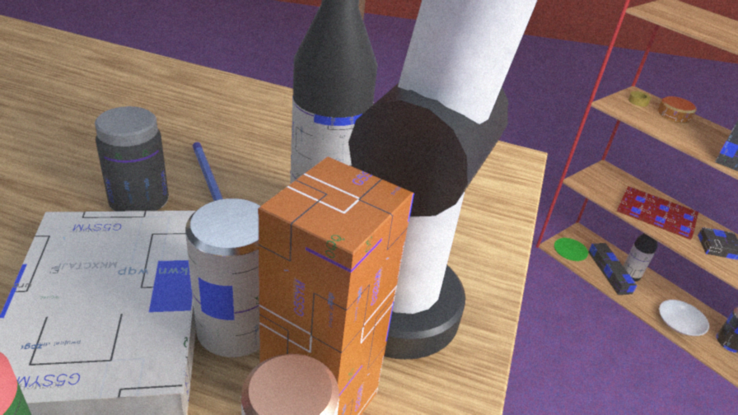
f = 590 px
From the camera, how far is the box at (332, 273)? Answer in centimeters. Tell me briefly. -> Looks like 32.7 cm.
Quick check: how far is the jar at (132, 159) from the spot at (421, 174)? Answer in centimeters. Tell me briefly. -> That's roughly 31.7 cm.
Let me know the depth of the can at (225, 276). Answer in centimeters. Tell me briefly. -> 43.4 cm or so.
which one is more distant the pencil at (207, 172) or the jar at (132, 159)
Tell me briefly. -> That would be the pencil.
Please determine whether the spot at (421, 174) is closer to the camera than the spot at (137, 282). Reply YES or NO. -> YES
